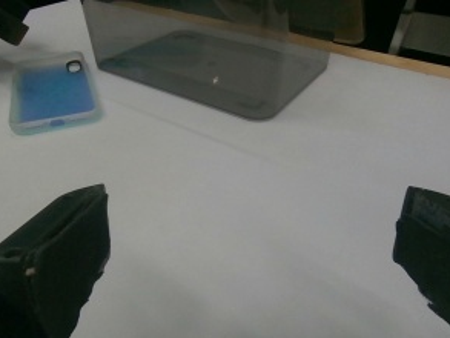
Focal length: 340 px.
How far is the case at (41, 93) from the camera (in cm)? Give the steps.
Actual span ≈ 7.7 cm
Endpoints: (11, 100), (92, 84)
Apparent span = √((92 − 11)² + (100 − 84)²) = 83 px
Depth = focal length × actual span ÷ apparent span = 340 × 7.7 ÷ 83 = 31.5 cm
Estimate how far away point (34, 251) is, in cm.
6.0
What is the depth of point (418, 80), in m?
0.357
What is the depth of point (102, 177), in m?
0.235
